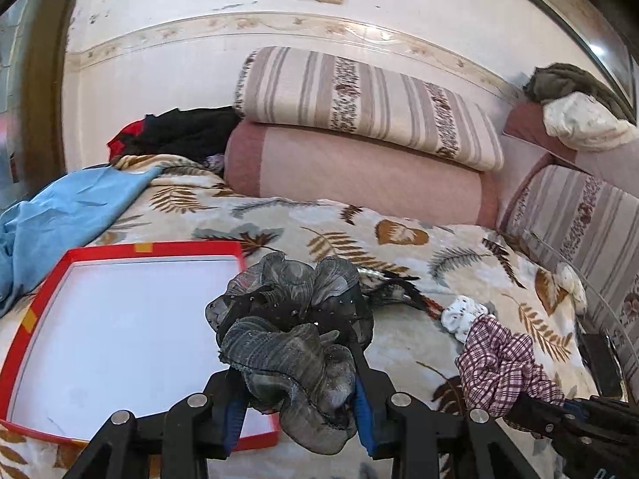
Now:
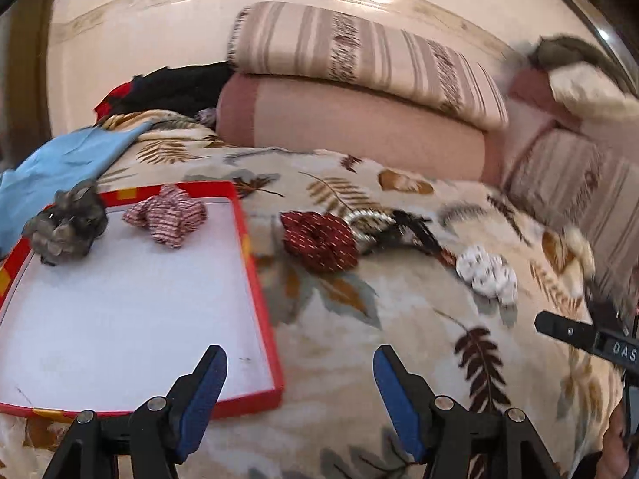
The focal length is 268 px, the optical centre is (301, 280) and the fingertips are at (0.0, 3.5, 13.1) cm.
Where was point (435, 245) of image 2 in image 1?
[423, 301]
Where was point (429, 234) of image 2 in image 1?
[417, 291]
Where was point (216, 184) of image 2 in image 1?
[225, 241]
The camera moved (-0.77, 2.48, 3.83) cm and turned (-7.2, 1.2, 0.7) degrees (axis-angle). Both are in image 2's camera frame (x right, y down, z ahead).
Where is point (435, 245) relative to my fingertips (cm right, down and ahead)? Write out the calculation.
In image 1: (423, 301)
Lens distortion: too large to triangulate
Estimated depth ≈ 28.7 cm
Right of the camera ≈ 15.9 cm
Down from the camera ≈ -4.1 cm
From the fingertips = (right, down, depth) - fingertips = (15.9, -4.1, 28.7) - (0.0, 3.5, 13.1) = (15.9, -7.6, 15.6) cm
If I closed now, would that point be between the fingertips? no
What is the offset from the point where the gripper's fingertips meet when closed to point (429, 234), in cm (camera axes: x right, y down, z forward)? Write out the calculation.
In image 1: (417, 291)
Lens distortion: too large to triangulate
Estimated depth ≈ 28.1 cm
Right of the camera ≈ 14.8 cm
Down from the camera ≈ -5.4 cm
From the fingertips = (right, down, depth) - fingertips = (14.8, -5.4, 28.1) - (0.0, 3.5, 13.1) = (14.8, -8.9, 15.0) cm
If I closed now, would that point be between the fingertips? no
